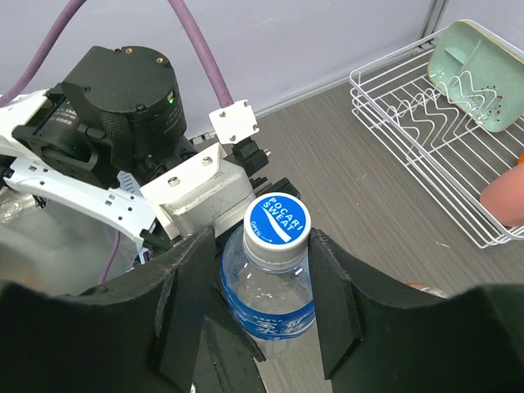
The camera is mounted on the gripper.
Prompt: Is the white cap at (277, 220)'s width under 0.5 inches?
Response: no

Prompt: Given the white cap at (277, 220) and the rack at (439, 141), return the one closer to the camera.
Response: white cap

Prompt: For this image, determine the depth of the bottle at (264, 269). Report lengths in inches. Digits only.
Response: 5.8

